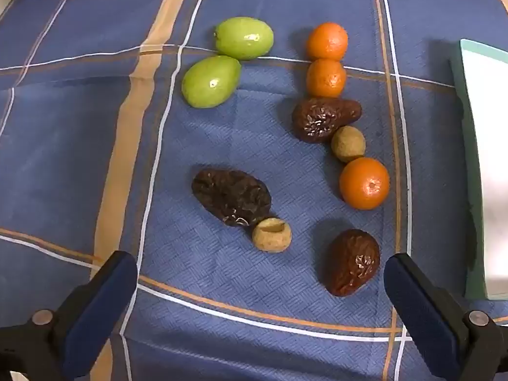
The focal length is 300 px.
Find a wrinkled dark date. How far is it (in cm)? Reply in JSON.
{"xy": [355, 259], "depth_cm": 16.9}
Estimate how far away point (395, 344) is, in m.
0.17
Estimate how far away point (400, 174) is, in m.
0.21
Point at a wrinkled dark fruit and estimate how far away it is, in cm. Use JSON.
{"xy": [235, 197], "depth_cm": 18.8}
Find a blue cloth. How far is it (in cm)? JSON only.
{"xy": [235, 340], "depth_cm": 18.0}
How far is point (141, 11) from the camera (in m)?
0.29
